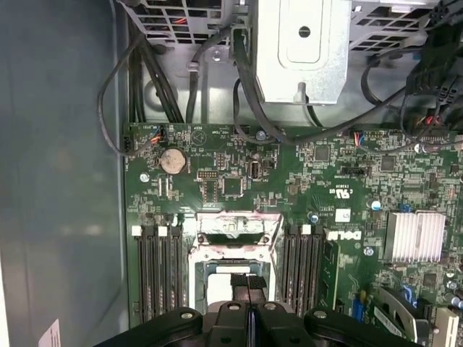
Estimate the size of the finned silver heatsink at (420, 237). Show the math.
Actual span ≈ 4.6 cm
Edge pixels: (386, 235), (442, 239)
Span in pixels = √((442 − 386)² + (239 − 235)²) = 56 px
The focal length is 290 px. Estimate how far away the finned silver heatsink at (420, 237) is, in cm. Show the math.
Distance = focal length × actual span ÷ span in pixels = 290 × 4.6 ÷ 56 = 23.8 cm
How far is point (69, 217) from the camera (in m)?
0.150
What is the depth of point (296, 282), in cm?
25.4
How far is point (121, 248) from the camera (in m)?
0.236
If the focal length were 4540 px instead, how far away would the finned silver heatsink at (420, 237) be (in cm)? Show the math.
Distance = focal length × actual span ÷ span in pixels = 4540 × 4.6 ÷ 56 = 372.9 cm
